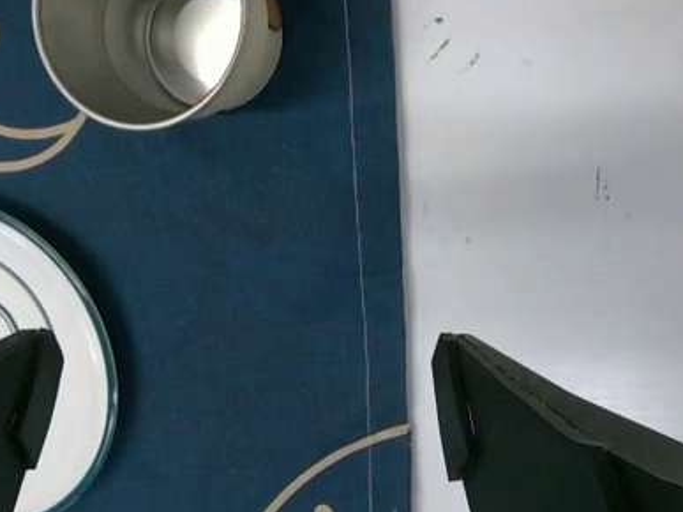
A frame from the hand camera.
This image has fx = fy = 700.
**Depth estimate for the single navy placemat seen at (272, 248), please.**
31.6 centimeters.

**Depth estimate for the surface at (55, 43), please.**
23.4 centimeters.

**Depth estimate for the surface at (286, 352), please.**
32.6 centimeters.

